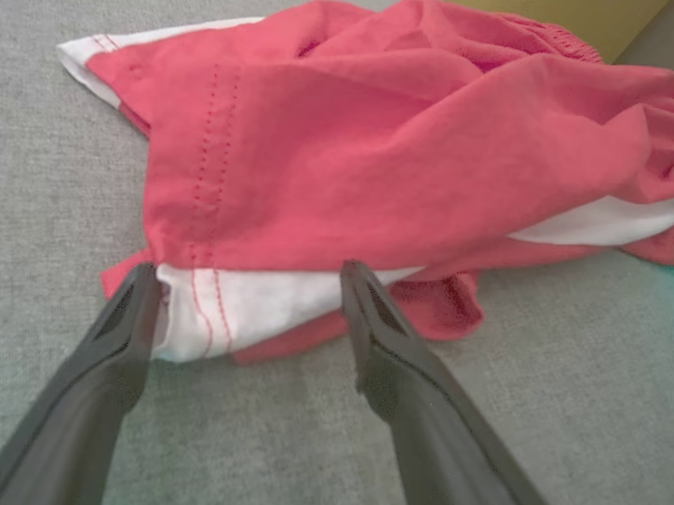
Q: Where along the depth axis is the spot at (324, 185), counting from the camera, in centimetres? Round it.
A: 12 centimetres
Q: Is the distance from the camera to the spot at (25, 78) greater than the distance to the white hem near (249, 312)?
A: Yes
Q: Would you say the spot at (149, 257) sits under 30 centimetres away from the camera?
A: Yes
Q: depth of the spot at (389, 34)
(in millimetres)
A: 202 millimetres
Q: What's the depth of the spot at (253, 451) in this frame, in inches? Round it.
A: 4 inches
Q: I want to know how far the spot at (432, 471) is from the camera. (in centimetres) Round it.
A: 7 centimetres
